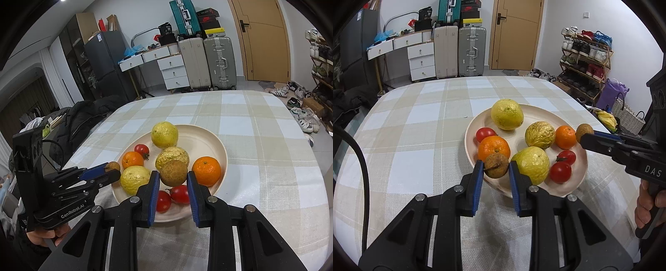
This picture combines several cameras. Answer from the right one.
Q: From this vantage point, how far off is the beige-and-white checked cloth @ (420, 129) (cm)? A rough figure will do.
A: 25 centimeters
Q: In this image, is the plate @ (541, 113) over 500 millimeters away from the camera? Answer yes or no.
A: No
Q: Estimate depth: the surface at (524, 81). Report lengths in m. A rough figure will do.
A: 0.53 meters
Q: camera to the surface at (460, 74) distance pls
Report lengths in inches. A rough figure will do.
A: 60 inches
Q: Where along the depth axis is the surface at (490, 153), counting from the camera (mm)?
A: 174 millimeters
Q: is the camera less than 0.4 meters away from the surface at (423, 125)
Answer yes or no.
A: Yes
